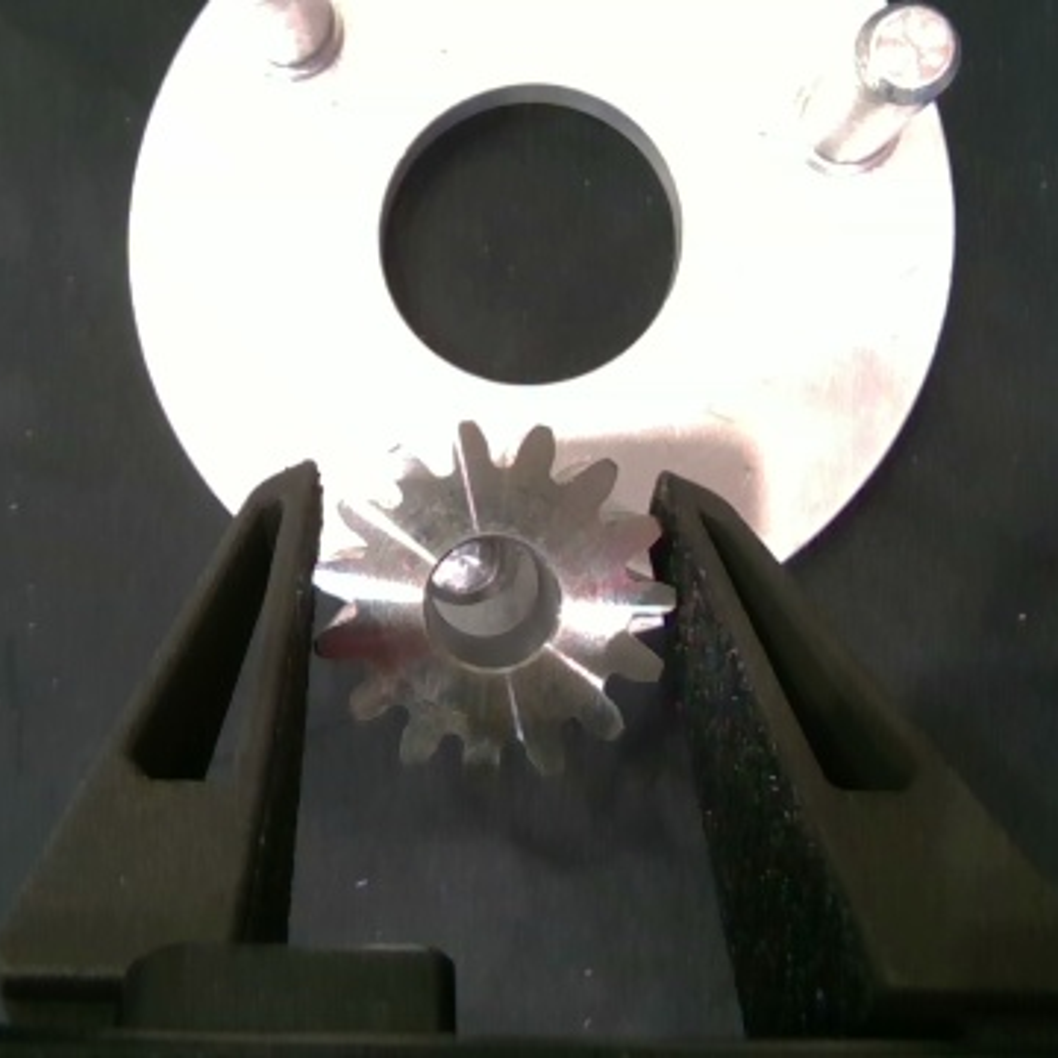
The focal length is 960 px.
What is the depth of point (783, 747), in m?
0.08
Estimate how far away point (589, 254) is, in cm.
16.5
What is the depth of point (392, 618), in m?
0.11
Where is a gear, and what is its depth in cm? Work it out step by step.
Pixel: (486, 586)
Edge pixels: (487, 763), (500, 466)
Apparent span = sqrt((500 - 487)^2 + (763 - 466)^2) = 297 px
Actual span ≈ 3.5 cm
Distance = focal length * actual span / apparent span = 960 * 3.5 / 297 = 11.3 cm
